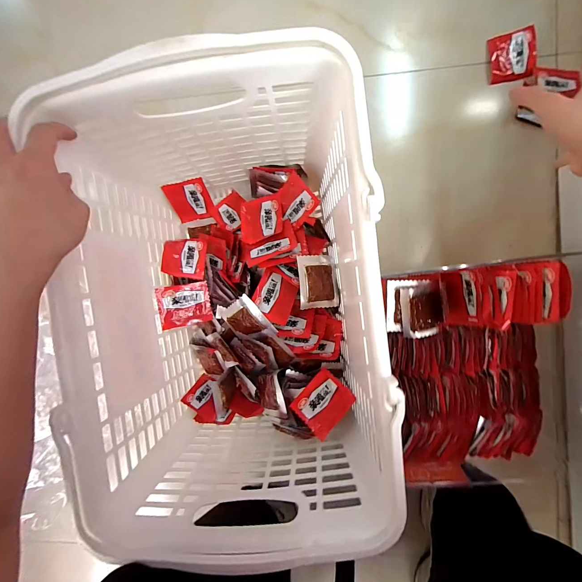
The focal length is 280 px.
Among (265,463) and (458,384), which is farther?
(458,384)

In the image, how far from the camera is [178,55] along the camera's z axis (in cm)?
22.3

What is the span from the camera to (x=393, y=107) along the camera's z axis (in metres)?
0.411

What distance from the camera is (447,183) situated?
1.428 ft

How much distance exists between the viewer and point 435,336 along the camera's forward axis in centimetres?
40.0

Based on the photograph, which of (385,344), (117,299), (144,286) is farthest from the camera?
(144,286)

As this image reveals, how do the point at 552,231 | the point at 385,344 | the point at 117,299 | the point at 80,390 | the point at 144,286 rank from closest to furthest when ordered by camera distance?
1. the point at 385,344
2. the point at 80,390
3. the point at 117,299
4. the point at 144,286
5. the point at 552,231

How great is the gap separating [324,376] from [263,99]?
32.2 centimetres

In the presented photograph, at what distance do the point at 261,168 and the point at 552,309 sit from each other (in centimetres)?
40.0

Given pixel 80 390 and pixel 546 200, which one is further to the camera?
pixel 546 200

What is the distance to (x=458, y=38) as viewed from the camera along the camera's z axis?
430mm

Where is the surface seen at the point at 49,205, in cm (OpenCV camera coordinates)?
(-19.8, -7.1, 23.3)

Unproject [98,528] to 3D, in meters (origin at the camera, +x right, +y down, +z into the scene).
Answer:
(-0.185, 0.228, 0.276)

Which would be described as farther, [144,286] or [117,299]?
[144,286]

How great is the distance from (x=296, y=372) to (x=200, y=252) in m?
0.228

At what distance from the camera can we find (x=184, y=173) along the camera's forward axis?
38.9cm

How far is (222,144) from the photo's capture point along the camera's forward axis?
0.339 meters

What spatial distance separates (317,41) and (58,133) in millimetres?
236

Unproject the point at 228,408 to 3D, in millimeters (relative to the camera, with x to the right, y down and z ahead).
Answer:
(-99, 187, 454)

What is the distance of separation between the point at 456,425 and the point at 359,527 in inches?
8.66

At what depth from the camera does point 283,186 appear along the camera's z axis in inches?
15.74

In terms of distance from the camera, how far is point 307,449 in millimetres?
362

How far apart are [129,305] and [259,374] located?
19.8 cm
